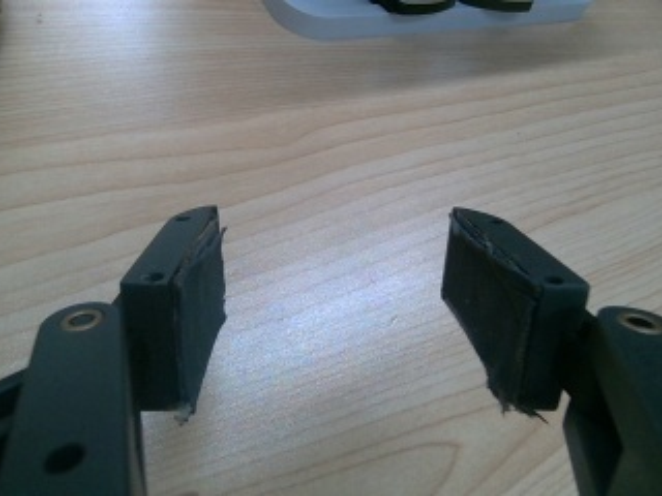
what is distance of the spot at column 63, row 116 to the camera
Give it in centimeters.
15.5 cm
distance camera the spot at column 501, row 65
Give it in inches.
10.1 in
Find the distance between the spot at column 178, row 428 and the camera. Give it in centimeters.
11.5 cm
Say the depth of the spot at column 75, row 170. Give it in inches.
5.7 in
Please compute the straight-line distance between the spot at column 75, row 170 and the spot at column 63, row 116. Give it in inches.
1.0 in
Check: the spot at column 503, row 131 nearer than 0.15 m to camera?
no
